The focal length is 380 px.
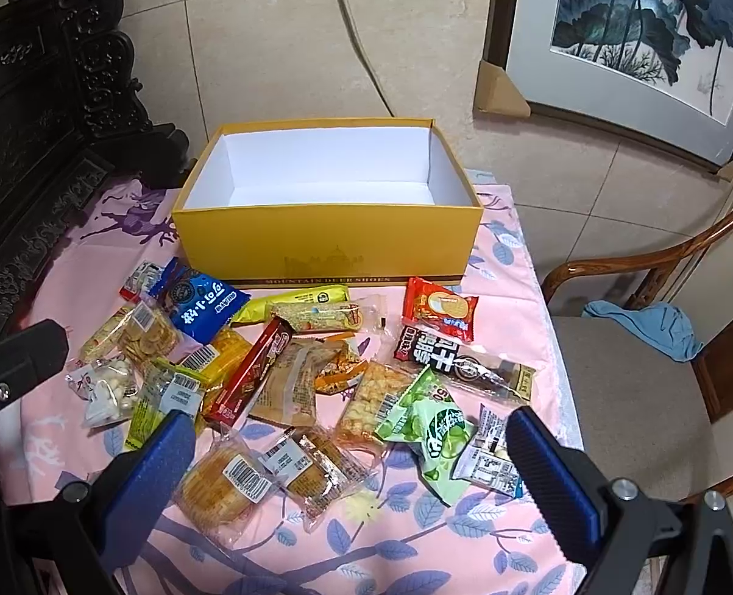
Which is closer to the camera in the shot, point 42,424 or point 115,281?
point 42,424

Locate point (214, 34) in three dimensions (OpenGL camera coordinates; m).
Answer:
(-0.239, 0.426, -0.459)

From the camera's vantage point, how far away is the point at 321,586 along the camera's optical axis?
0.24m

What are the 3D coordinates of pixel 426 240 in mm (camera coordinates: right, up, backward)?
(64, 61, -395)

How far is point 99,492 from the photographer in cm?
6.2

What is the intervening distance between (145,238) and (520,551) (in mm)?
621

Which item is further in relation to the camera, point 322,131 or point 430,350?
point 322,131

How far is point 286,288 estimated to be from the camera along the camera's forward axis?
440 mm

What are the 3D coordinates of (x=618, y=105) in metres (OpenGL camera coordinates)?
(0.450, 0.342, -0.491)

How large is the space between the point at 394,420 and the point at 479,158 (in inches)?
20.82

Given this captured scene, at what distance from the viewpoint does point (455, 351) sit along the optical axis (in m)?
0.36

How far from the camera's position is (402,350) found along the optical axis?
366mm

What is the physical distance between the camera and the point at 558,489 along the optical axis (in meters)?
0.08

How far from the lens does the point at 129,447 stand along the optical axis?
0.980 feet

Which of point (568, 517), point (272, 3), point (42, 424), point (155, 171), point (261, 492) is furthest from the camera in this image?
point (155, 171)

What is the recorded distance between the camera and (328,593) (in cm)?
23.3

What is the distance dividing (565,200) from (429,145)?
36.3cm

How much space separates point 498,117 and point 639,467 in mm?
703

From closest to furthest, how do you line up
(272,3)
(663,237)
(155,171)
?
(272,3)
(155,171)
(663,237)

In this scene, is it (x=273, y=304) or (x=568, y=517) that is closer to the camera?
(x=568, y=517)

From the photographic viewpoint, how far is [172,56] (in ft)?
1.57

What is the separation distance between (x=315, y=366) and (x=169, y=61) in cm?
56.9

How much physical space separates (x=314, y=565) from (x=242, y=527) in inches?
2.70
